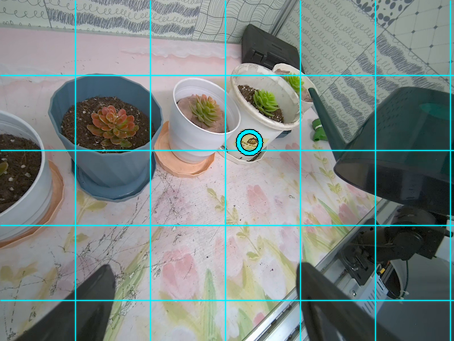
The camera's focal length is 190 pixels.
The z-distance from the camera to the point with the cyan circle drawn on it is 16.0 inches.
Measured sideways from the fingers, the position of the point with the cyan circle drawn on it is 3.7 inches right.
